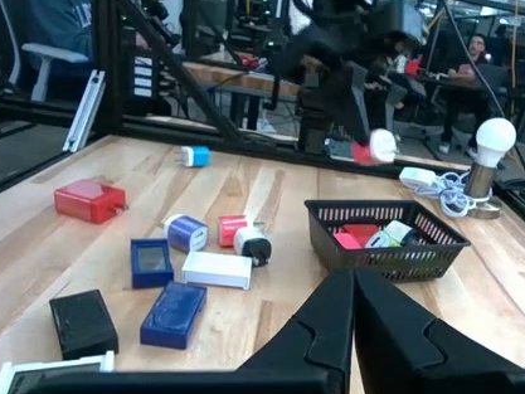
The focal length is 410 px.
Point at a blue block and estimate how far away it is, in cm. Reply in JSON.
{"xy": [165, 329], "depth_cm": 30.0}
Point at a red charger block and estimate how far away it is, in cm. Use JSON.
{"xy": [90, 202], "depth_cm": 43.7}
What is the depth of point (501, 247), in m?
0.57
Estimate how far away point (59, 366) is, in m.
0.26
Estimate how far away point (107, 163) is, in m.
0.61
